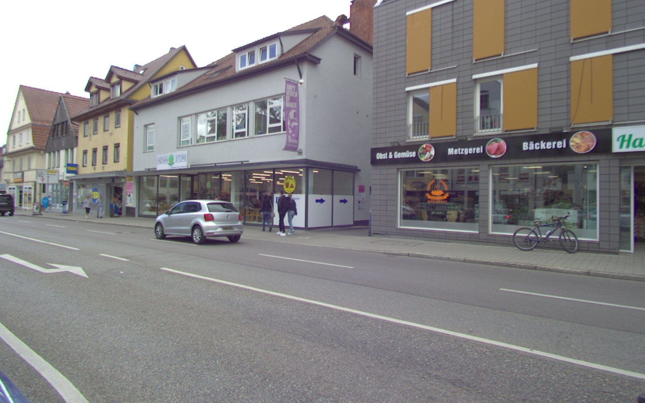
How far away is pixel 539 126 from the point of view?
1185 centimetres

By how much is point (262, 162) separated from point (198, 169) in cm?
602

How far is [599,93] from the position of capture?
10.9 metres

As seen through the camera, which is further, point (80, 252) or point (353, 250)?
point (353, 250)

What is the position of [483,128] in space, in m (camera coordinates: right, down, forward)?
(5.34, -2.36, 13.02)

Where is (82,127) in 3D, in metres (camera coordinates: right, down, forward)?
(-22.50, -6.72, 35.03)

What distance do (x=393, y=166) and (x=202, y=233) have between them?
740 centimetres

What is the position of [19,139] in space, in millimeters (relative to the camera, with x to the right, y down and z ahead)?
(-39032, -7742, 47818)

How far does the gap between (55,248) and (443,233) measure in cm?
1205

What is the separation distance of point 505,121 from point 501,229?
3.36 meters

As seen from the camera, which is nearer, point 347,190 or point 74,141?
point 347,190

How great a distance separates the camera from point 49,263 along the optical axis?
314 inches

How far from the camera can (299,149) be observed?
59.3ft

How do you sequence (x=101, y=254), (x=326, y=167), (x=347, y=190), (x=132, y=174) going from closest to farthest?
(x=101, y=254) → (x=326, y=167) → (x=347, y=190) → (x=132, y=174)

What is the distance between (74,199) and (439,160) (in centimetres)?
3539

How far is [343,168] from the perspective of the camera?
66.6 ft

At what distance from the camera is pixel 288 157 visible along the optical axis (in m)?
18.5

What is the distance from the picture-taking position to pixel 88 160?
33858 millimetres

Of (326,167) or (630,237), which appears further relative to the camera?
(326,167)

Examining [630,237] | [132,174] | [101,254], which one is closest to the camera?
[101,254]

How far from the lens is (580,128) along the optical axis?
11127mm

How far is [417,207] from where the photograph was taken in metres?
16.9

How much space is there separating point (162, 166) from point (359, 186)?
1244 centimetres
